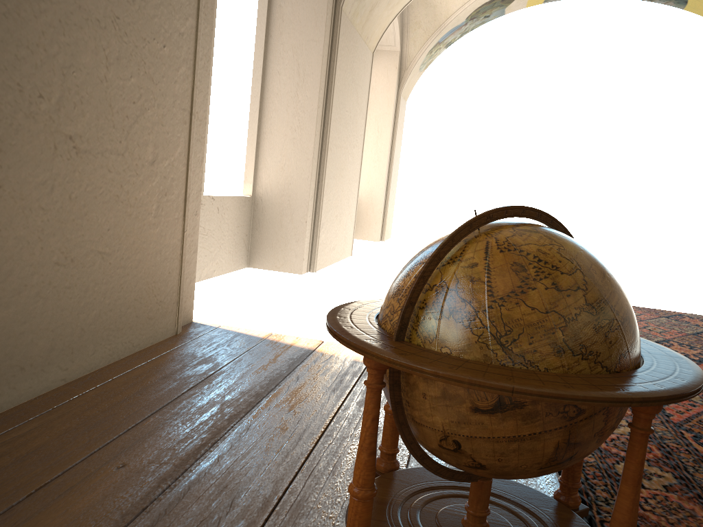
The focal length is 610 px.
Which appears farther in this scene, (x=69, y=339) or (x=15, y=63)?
(x=69, y=339)

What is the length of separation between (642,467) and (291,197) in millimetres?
8153

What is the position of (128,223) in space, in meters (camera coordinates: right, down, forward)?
(-1.61, -0.38, 4.40)

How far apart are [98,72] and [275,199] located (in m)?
5.74

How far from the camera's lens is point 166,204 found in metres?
4.91

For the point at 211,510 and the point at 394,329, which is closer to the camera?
the point at 394,329

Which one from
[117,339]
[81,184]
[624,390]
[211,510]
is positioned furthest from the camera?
[117,339]

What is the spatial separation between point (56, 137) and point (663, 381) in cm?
335

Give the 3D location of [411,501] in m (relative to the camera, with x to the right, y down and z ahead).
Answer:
(0.24, 0.90, 2.43)

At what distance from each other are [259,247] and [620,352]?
27.0ft

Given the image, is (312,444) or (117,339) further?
(117,339)

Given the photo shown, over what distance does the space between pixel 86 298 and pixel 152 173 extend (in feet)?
3.70

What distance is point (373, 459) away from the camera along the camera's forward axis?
191 cm

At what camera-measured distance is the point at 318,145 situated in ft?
31.5

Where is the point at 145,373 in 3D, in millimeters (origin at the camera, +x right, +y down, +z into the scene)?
(-1450, 689, 4279)

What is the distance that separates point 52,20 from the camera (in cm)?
338

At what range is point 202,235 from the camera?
314 inches

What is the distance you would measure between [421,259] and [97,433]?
2192 millimetres

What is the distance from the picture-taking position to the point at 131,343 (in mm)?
4658

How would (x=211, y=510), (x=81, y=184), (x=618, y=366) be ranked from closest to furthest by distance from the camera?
1. (x=618, y=366)
2. (x=211, y=510)
3. (x=81, y=184)

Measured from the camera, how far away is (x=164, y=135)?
473cm

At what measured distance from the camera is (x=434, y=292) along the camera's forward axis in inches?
75.0

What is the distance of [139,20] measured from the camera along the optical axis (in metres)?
4.20
